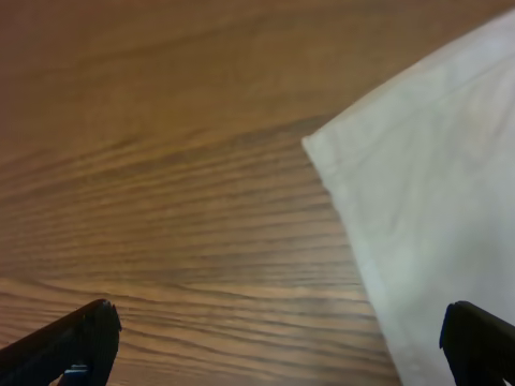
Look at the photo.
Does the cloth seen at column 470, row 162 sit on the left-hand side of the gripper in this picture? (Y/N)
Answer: N
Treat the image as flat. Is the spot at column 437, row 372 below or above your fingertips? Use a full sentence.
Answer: In the image, the spot at column 437, row 372 is below the fingertips.
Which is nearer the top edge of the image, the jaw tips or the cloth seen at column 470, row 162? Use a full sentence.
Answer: The cloth seen at column 470, row 162 is nearer the top of the image than the jaw tips.
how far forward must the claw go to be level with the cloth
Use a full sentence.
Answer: Along the tool axis, the cloth sits beyond the tool tip by 123 millimetres.
